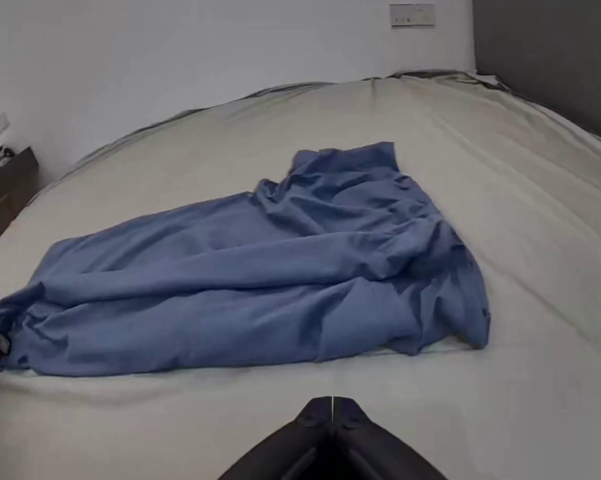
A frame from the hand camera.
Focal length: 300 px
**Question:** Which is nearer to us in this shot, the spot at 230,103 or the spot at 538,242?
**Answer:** The spot at 538,242.

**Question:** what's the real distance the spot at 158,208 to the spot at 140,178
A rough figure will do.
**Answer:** About 25 centimetres.

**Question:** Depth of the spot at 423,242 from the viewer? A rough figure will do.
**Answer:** About 23 centimetres.

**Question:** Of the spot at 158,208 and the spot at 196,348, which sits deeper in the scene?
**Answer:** The spot at 158,208.

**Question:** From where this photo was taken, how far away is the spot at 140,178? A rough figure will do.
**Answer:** About 66 centimetres.

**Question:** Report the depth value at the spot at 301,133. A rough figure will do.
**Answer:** About 61 centimetres.

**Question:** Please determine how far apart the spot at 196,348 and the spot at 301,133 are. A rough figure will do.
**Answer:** About 51 centimetres.

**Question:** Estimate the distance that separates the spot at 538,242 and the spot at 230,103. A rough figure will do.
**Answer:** About 120 centimetres.

